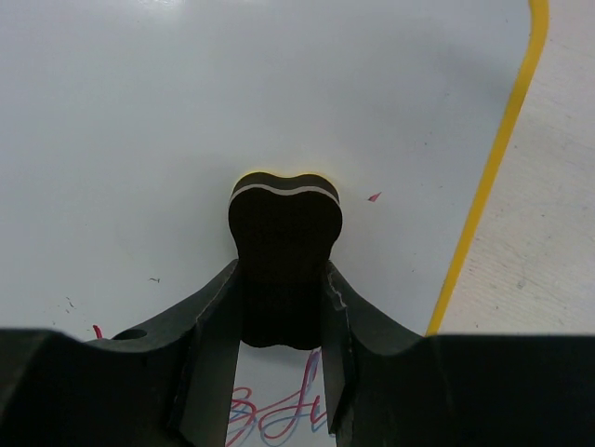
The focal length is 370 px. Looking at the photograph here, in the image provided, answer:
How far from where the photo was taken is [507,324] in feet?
0.768

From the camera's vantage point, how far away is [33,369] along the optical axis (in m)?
0.035

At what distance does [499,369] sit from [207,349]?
0.230ft

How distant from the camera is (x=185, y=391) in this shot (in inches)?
2.78

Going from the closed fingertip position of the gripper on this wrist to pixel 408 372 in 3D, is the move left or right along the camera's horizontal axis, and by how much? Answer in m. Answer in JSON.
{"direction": "right", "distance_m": 0.020}

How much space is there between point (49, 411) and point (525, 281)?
263 millimetres

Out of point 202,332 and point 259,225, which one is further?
point 259,225

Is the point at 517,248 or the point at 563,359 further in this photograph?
the point at 517,248

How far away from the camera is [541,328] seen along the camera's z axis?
9.04 inches

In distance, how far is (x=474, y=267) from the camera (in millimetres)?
241

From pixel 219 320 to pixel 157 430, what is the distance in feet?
0.128

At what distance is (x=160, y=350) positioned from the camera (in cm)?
6.2

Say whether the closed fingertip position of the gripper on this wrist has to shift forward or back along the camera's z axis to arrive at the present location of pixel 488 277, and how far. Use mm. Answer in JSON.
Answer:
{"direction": "forward", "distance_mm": 90}

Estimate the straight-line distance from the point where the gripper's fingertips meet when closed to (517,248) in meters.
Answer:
0.175

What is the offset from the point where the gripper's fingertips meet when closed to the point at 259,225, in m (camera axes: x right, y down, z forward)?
(-0.008, -0.018, -0.013)

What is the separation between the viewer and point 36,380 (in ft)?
0.116

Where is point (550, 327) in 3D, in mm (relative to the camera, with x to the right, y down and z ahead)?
(161, 62, 228)

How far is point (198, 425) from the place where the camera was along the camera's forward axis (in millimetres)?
81

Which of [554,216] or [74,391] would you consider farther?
[554,216]

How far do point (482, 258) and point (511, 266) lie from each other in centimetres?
1.9

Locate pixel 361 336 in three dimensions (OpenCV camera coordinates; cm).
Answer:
(1.3, 2.3, 7.6)

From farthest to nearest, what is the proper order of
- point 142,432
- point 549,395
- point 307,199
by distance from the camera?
1. point 307,199
2. point 142,432
3. point 549,395

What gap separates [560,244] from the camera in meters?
0.233

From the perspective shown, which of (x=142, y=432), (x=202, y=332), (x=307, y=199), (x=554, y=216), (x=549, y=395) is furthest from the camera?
(x=554, y=216)

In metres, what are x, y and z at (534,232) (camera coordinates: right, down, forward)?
(0.155, 0.002, 0.237)

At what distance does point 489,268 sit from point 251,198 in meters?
0.182

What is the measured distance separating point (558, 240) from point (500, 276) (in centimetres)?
4.2
